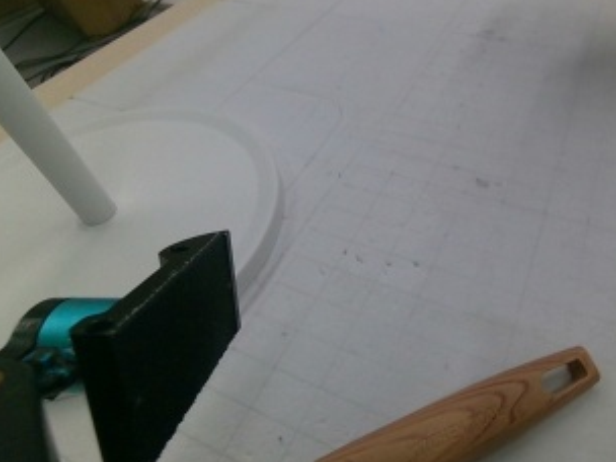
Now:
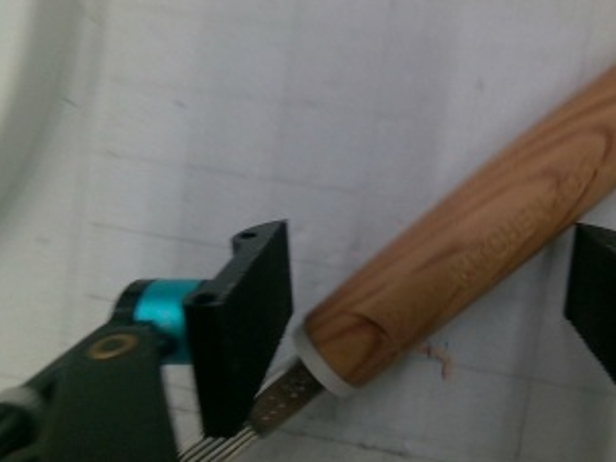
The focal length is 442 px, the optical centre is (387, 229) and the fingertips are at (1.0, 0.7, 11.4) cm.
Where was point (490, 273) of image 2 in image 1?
[430, 458]
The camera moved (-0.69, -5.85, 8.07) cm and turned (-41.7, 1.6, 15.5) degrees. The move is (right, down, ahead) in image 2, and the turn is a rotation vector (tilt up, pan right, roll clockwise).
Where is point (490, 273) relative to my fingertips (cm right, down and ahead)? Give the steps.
In image 1: (430, 458)
Lens distortion: small
Corrected for the turn = (430, 458) rotated by (41.7, -1.6, -15.5) degrees = (426, 103)
Parallax in y = 103 − 273 = -170 px
Pixels from centre = 103 − 229 = -126 px
Depth = (focal length × move down − pixels from centre × move ahead) / parallax = (442 × (-5.85) − (-126) × 8.07) / (-170) = (-2585.7 − (-1016.82)) / (-170) = -1568.88 / (-170) = 9.2 cm
Right of the camera = (x − centre x) × depth / focal length = (490 − 387) × 9.2 / 442 = 2.1 cm
Down from the camera = (y − centre y) × depth / focal length = (273 − 229) × 9.2 / 442 = 0.9 cm
From the fingertips = (right, down, depth) − fingertips = (2.1, 0.9, 9.2) − (1.0, 0.7, 11.4) = (1.1, 0.2, -2.2) cm
Between the fingers? yes
